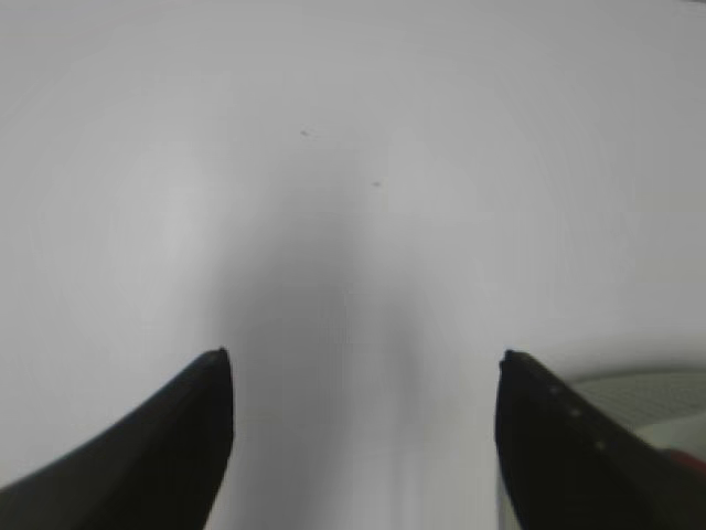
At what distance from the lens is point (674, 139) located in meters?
0.345

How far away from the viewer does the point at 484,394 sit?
32.3cm

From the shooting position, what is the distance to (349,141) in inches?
11.68

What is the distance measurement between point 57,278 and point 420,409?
204mm

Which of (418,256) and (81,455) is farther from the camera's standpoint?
(418,256)

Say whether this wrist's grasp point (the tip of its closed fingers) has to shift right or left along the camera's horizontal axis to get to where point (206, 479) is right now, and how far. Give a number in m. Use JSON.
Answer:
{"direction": "left", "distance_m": 0.030}

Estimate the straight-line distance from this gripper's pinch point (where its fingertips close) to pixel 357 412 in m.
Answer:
0.194

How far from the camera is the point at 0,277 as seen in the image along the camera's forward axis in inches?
10.28

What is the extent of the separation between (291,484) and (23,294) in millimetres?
168

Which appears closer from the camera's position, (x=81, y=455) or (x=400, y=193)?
(x=81, y=455)

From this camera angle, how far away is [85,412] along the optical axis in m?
0.273

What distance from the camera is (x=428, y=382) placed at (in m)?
0.313

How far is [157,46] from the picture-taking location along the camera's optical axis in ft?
0.889

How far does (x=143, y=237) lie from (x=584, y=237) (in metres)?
0.255

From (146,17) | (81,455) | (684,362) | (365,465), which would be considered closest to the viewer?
(81,455)

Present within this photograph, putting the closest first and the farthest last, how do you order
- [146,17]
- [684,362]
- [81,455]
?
[81,455] < [146,17] < [684,362]

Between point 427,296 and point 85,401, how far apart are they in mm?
186

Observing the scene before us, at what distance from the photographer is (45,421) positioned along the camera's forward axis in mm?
269

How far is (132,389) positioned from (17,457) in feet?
0.201

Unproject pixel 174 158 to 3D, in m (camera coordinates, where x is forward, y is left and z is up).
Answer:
(0.276, 0.090, 0.045)

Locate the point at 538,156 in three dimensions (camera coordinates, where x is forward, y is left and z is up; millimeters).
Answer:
(323, -110, 54)

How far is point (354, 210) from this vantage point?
0.299 m

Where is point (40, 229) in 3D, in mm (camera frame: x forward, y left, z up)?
(264, 151, 9)

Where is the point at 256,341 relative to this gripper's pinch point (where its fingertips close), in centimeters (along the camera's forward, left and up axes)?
(17.0, 5.4, -1.9)

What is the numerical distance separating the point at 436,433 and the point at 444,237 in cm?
11.3

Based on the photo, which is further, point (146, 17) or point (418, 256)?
point (418, 256)

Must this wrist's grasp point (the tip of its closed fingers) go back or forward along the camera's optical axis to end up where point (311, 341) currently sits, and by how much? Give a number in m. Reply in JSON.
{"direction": "forward", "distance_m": 0.176}
